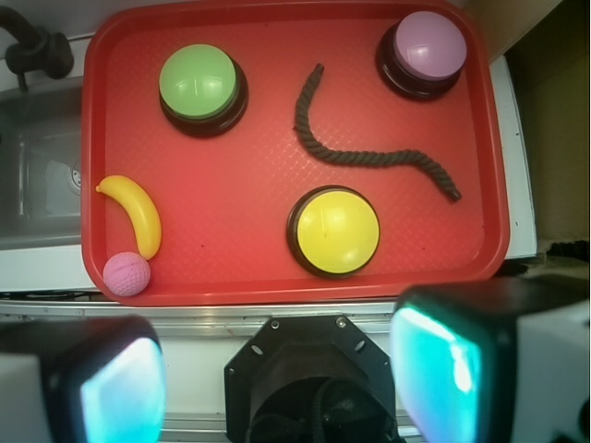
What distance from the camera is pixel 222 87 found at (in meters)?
0.294

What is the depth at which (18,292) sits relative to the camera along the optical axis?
1.072 feet

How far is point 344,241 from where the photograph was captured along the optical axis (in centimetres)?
28.0

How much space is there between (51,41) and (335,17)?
12.57 inches

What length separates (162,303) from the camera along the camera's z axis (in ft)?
0.998

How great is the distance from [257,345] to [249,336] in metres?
0.025

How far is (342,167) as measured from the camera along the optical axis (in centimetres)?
32.1

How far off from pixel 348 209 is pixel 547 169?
0.747ft

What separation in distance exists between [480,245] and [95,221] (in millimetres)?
410

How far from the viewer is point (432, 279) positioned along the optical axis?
304 millimetres

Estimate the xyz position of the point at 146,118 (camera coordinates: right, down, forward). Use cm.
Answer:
(-14.6, -11.7, 32.5)

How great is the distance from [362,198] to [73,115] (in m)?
0.337

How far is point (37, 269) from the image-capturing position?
12.81 inches

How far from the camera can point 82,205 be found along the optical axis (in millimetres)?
312

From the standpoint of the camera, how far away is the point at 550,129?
0.292m

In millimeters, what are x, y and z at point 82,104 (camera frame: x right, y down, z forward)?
(-218, -133, 320)

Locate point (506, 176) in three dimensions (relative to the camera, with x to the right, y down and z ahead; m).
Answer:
(0.248, -0.054, 0.319)

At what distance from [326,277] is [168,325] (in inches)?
6.81
